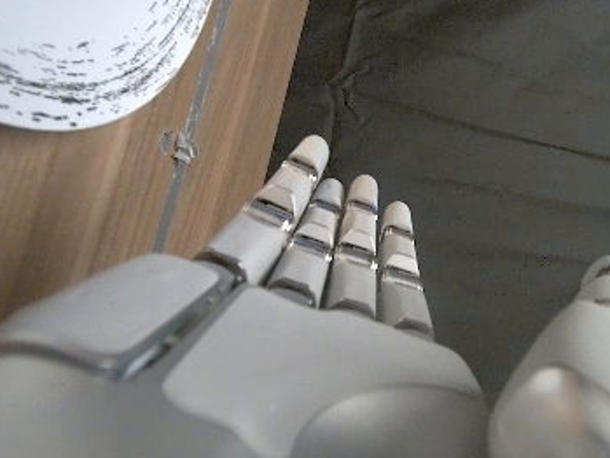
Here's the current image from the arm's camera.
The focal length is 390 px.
Please report the distance between the lens and the surface at (602, 124).
A) 96.0 centimeters
B) 34.1 centimeters
C) 57.2 centimeters
D) 20.3 centimeters
Answer: C
Please report the distance between the lens and the surface at (561, 266).
A) 25.6 centimeters
B) 56.2 centimeters
Answer: B
Please report the distance between the lens and the surface at (154, 215).
A) 51.1 centimeters
B) 30.4 centimeters
Answer: B
Please report the distance between the lens and the surface at (2, 254).
A) 30.6 centimeters
B) 19.3 centimeters
Answer: B
Please report the distance between the lens and the surface at (581, 56).
A) 31.0 centimeters
B) 109.4 centimeters
C) 58.2 centimeters
D) 16.5 centimeters
Answer: C
Please report the distance between the lens and the surface at (107, 98).
A) 73.2 centimeters
B) 31.7 centimeters
C) 48.1 centimeters
D) 20.8 centimeters
Answer: D
Report the depth value at the surface at (423, 282).
A) 57.3 centimeters
B) 12.3 centimeters
C) 5.7 centimeters
D) 26.5 centimeters
Answer: A
